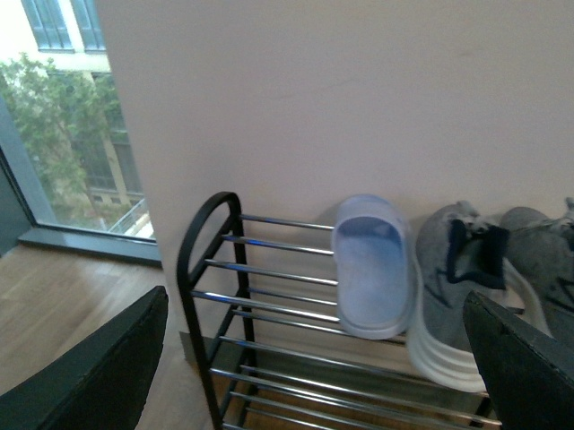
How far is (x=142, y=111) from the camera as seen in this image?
1.860 feet

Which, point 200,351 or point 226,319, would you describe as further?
point 226,319

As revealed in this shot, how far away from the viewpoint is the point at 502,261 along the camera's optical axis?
1.172 ft

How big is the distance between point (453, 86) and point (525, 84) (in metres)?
0.081

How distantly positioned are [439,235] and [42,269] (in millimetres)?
1435

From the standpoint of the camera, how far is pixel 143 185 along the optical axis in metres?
0.643

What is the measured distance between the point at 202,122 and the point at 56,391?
53.4cm

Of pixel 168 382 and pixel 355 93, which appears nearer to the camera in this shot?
pixel 355 93

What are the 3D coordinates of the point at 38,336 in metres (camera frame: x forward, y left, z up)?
(1.060, 0.747, -0.352)

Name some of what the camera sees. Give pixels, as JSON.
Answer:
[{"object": "rack", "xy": [224, 296]}]

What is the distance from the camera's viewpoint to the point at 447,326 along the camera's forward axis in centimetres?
35.0

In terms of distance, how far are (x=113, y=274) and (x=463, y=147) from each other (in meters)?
1.234

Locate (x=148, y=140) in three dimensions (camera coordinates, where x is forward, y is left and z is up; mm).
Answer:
(592, 231, 132)

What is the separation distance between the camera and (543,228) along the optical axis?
0.356 metres

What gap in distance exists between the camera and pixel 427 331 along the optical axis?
14.22 inches

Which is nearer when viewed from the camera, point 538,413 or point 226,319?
point 538,413

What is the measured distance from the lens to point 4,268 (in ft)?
4.338

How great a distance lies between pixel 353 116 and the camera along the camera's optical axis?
49.8 centimetres
